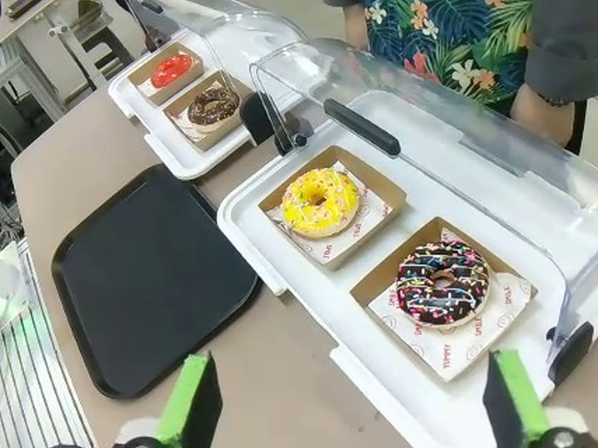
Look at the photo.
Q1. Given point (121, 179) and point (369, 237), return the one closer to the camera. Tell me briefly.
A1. Point (369, 237), by the look of it.

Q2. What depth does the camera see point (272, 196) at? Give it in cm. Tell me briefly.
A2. Roughly 62.3 centimeters from the viewpoint.

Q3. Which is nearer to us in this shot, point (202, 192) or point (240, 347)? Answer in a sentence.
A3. Point (240, 347) is closer.

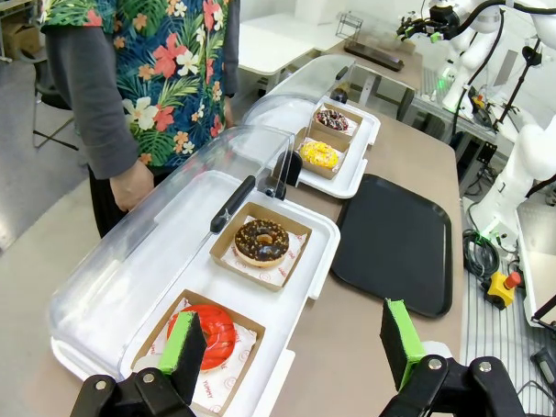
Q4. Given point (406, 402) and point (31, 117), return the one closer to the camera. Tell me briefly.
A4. Point (406, 402), by the look of it.

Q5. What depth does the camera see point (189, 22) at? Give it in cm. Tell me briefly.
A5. Roughly 50.9 centimeters from the viewpoint.

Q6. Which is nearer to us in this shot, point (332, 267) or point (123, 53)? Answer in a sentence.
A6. Point (123, 53) is closer.

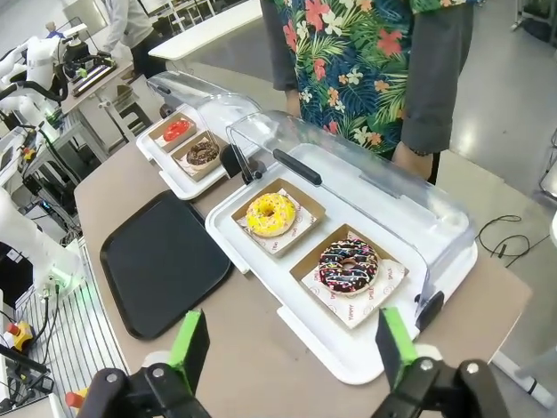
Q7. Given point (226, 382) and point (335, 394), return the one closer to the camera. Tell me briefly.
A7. Point (335, 394), by the look of it.

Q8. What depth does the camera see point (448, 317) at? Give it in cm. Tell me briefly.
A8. Roughly 38.1 centimeters from the viewpoint.

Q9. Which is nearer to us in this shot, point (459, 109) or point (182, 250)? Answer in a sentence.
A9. Point (182, 250) is closer.

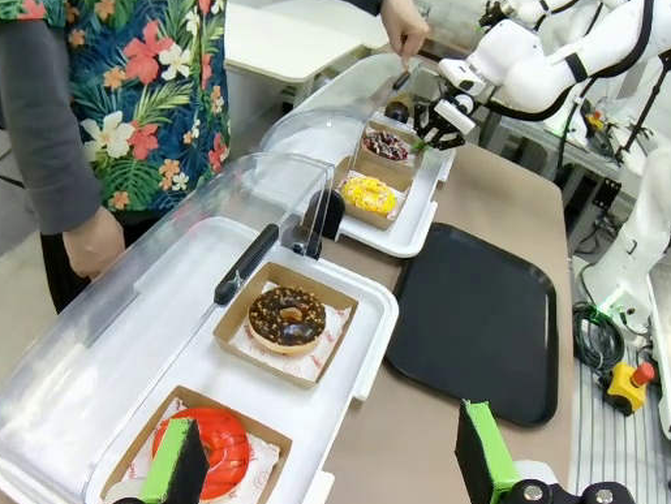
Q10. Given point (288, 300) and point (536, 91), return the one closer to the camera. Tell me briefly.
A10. Point (288, 300), by the look of it.

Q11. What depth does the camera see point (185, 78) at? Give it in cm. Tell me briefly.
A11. Roughly 57.3 centimeters from the viewpoint.

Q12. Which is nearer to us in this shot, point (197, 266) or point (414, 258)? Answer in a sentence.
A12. Point (197, 266) is closer.

